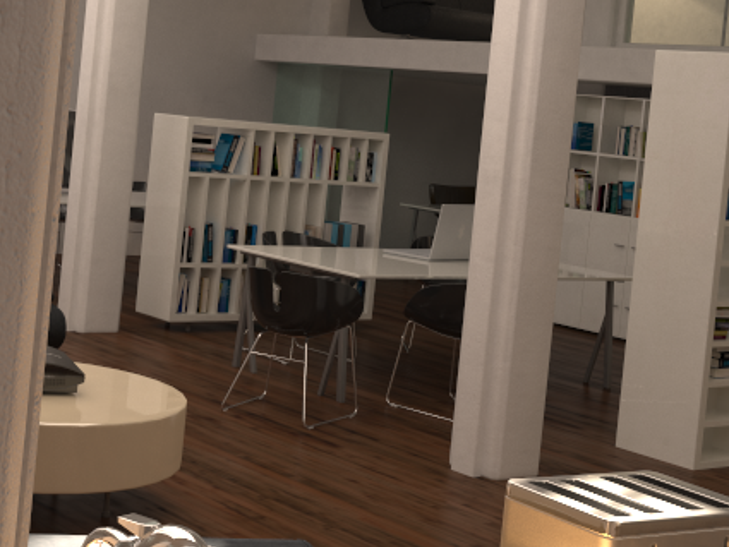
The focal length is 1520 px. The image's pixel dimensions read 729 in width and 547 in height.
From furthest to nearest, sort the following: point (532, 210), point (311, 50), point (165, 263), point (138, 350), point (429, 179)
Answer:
point (429, 179) > point (311, 50) > point (165, 263) > point (138, 350) > point (532, 210)

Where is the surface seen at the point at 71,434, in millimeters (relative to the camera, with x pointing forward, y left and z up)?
(6875, 1325, -729)

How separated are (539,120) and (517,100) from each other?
0.18 meters

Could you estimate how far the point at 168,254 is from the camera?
1326cm

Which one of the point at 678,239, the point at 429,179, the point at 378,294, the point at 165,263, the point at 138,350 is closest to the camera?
the point at 678,239

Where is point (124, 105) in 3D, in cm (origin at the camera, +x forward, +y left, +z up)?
(1272, 203, 142)

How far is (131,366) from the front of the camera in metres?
11.6

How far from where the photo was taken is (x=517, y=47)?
29.7 feet

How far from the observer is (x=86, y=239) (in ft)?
41.7

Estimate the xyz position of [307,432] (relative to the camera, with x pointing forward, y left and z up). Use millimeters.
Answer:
(9980, 374, -1023)

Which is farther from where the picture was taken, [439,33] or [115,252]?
[439,33]

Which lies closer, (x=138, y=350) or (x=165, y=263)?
(x=138, y=350)

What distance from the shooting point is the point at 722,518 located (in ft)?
9.22

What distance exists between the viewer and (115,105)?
12664 mm

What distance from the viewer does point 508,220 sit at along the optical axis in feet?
30.1

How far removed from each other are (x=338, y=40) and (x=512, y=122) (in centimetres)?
981

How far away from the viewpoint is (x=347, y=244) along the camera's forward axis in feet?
47.5

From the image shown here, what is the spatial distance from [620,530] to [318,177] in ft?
38.2

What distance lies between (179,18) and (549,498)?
55.3 feet

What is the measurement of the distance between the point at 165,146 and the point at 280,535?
634 centimetres

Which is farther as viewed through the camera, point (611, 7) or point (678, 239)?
point (611, 7)

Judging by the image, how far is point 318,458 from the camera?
366 inches

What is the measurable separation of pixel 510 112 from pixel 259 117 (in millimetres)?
11326
